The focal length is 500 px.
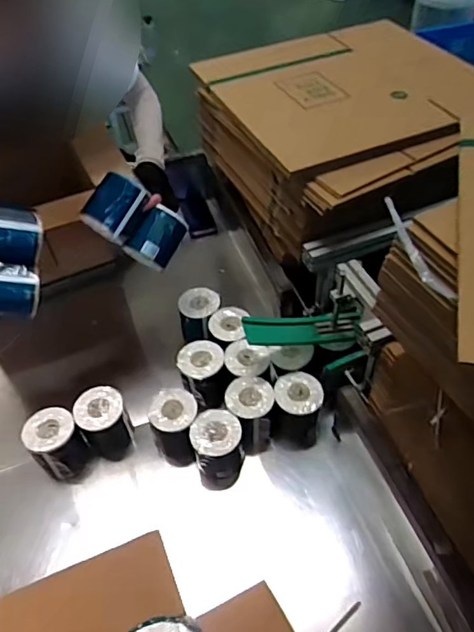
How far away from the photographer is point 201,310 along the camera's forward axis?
1.11 meters

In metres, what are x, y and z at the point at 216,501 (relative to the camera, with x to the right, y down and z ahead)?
(-0.041, 0.379, 1.026)

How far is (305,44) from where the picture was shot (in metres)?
1.18

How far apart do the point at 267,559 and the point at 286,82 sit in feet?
3.18

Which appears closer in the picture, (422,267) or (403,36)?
(422,267)

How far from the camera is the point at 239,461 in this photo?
1.00 m

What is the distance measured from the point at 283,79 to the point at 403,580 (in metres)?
1.03

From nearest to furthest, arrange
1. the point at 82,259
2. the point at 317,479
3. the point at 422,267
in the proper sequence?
1. the point at 422,267
2. the point at 317,479
3. the point at 82,259

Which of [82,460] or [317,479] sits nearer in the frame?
[82,460]

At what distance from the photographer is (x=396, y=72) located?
108.9 centimetres

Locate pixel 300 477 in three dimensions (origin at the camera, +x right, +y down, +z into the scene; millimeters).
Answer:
(149, 381, 1189)

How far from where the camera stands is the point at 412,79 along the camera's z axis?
106.2 centimetres

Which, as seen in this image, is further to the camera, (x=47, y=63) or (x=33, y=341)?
(x=33, y=341)

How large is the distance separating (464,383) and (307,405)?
1.188ft

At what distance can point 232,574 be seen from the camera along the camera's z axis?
3.211 feet

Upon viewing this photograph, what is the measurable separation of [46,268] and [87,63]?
0.49 meters

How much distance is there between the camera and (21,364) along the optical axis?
3.881 feet

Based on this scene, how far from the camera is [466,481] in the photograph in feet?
2.45

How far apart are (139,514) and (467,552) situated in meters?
0.60

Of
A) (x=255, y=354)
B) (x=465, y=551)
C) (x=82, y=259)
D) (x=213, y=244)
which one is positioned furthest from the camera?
(x=213, y=244)

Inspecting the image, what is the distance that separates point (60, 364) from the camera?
1.19m

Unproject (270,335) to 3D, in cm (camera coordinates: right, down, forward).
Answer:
(6.2, 3.6, 93.2)

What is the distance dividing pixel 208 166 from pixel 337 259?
0.60m
